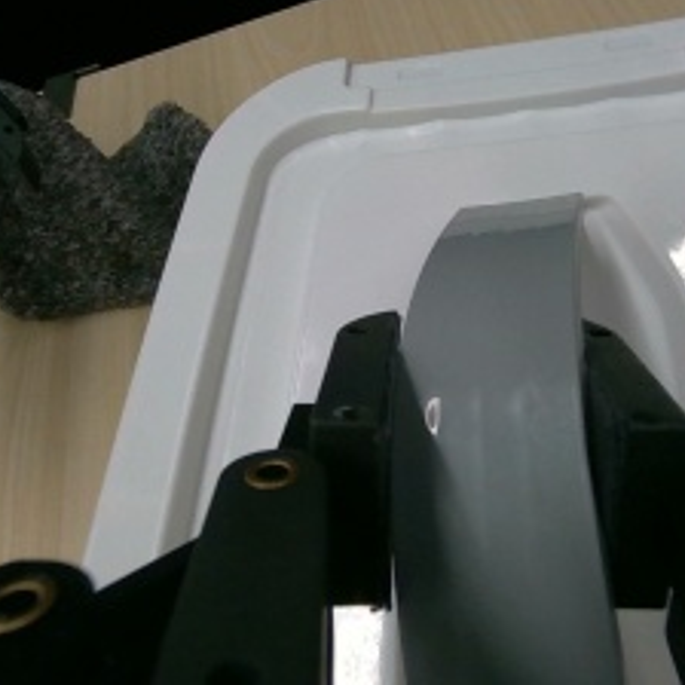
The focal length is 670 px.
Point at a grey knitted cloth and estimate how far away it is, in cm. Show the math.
Location: (65, 236)
Opposite edges: (43, 316), (68, 122)
Apparent size = √((68 - 43)² + (316 - 122)²) = 196 px
Actual size ≈ 9.3 cm
Depth = focal length · actual size / apparent size = 670 · 9.3 / 196 = 31.8 cm
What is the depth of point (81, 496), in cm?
27.9
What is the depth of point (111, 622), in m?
0.060
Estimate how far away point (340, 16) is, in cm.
41.8
